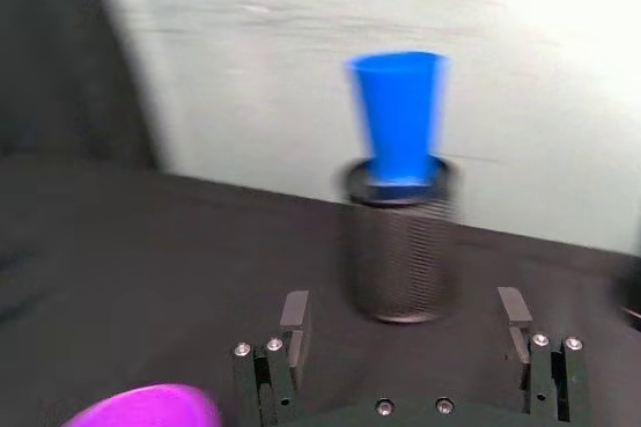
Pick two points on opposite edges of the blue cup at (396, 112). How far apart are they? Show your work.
True size ≈ 9.8 cm
Opposite edges: (396, 52), (396, 184)
Apparent size = 184 − 52 = 132 px
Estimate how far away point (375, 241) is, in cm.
30.4
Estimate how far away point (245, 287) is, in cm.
37.6
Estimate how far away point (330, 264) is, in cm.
39.5
